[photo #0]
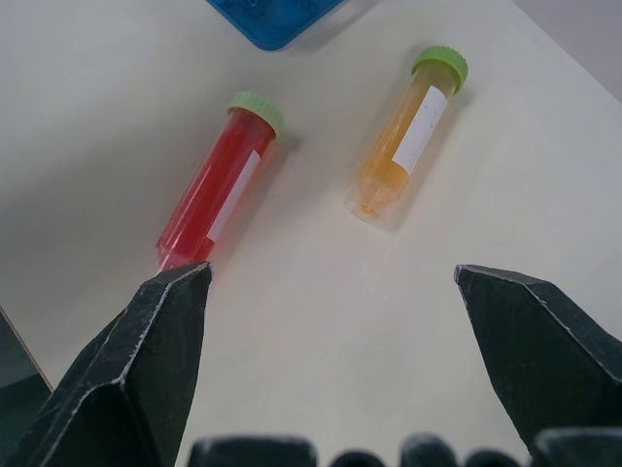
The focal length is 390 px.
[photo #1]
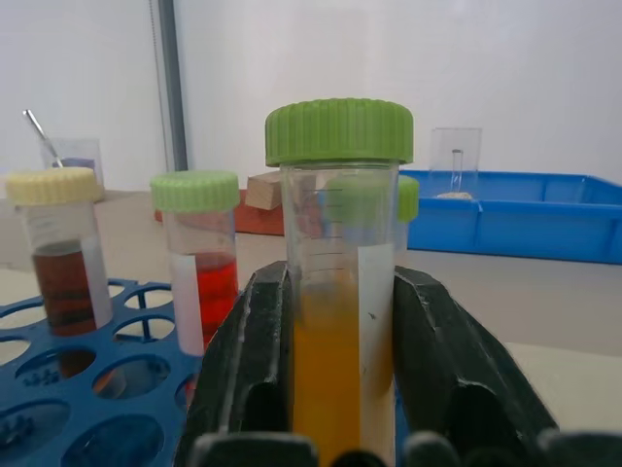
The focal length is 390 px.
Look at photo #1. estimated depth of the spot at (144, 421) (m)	0.127
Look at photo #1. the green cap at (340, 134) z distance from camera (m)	0.073
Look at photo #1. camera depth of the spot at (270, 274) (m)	0.086
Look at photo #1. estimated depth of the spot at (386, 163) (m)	0.078
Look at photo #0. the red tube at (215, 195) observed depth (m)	0.219
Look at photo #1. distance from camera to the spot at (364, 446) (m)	0.086
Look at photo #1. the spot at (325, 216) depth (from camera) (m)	0.078
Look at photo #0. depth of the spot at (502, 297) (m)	0.082
